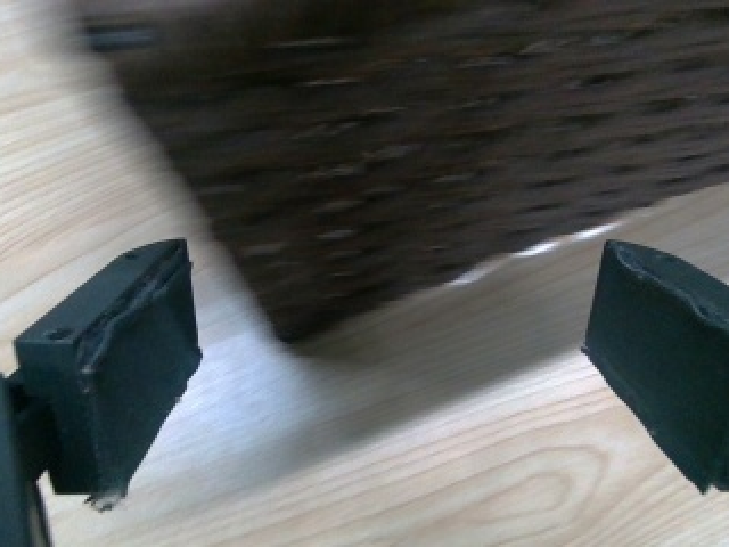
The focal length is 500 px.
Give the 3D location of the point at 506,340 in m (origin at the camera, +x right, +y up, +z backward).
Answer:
(0.048, -0.023, -0.166)

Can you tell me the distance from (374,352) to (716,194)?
0.466 ft

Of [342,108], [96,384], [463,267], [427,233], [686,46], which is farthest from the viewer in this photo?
[463,267]

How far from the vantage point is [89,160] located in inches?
8.01

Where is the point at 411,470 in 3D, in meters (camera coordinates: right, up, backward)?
(0.014, -0.060, -0.150)

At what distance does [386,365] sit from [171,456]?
0.074 m

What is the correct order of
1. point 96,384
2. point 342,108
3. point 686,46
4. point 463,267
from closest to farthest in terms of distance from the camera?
1. point 96,384
2. point 342,108
3. point 686,46
4. point 463,267

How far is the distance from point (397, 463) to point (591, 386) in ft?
0.219

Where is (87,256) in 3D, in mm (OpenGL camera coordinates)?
(-104, 6, -185)

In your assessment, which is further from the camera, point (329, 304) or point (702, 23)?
point (329, 304)

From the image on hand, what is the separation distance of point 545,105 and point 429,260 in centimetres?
6.0

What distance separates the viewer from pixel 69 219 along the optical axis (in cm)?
19.2

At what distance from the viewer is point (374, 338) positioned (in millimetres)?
168

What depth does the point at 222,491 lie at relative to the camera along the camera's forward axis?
5.90 inches

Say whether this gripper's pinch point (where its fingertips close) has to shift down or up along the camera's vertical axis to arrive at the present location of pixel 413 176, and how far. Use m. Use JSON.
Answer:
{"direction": "up", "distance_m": 0.025}

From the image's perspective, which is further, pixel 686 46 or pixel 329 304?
pixel 329 304

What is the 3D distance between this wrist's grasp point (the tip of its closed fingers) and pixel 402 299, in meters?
0.062

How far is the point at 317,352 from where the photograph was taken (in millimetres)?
167

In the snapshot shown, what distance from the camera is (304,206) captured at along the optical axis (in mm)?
109

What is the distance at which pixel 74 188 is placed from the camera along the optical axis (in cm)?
19.8

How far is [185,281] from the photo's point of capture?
9.6 cm

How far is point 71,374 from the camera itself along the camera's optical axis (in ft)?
0.218

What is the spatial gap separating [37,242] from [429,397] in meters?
0.158

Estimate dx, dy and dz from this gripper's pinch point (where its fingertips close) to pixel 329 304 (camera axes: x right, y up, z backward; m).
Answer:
(-0.020, -0.008, -0.043)

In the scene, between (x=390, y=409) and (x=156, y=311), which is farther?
(x=390, y=409)

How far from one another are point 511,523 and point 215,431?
94 millimetres

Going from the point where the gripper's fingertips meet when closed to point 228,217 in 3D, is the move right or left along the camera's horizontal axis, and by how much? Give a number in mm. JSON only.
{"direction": "left", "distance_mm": 38}
